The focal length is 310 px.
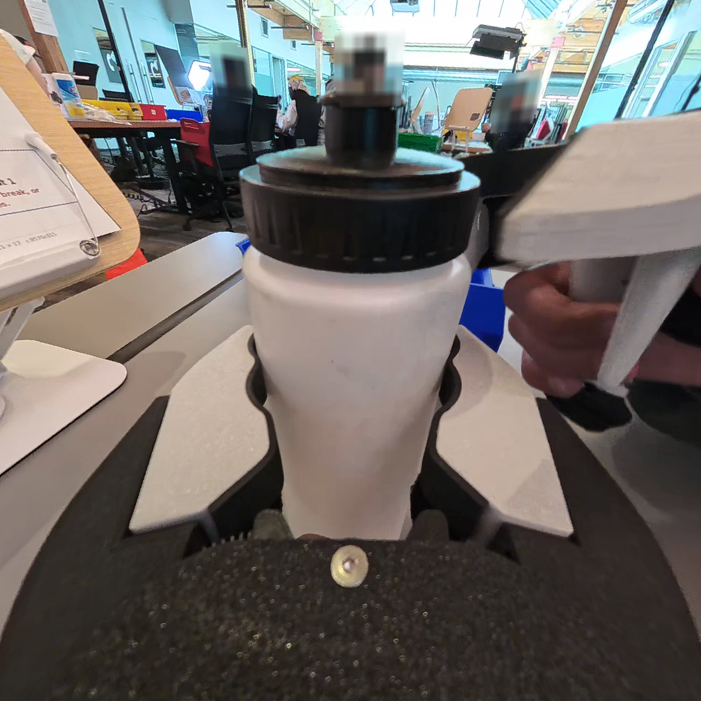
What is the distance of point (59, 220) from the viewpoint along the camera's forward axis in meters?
0.23

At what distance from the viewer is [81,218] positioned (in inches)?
9.51

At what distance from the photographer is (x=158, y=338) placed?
367mm

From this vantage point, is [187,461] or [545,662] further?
[187,461]

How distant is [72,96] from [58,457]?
267.9 centimetres

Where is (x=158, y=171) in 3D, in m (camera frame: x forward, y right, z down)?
(4.306, -2.655, -2.472)

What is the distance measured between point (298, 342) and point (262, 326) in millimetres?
15

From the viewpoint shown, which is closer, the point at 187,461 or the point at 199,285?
the point at 187,461

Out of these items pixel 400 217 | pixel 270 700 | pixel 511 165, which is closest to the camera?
pixel 270 700

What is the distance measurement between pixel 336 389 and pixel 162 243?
293.0cm

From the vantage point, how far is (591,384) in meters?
0.14

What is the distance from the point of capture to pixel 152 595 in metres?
0.05

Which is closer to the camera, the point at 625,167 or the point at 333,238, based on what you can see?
the point at 625,167

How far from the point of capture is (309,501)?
0.13m

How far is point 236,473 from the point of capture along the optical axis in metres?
0.07

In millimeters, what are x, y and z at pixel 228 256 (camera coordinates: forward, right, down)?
(576, -226, -175)

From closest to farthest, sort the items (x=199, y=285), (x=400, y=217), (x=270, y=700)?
(x=270, y=700)
(x=400, y=217)
(x=199, y=285)

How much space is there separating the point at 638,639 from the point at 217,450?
80 millimetres

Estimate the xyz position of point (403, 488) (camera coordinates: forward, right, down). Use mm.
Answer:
(129, 22, 57)

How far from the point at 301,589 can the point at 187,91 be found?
442.4 centimetres

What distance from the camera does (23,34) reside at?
13.815ft

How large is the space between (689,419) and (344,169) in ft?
0.66

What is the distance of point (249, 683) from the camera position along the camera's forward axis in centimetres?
3.8
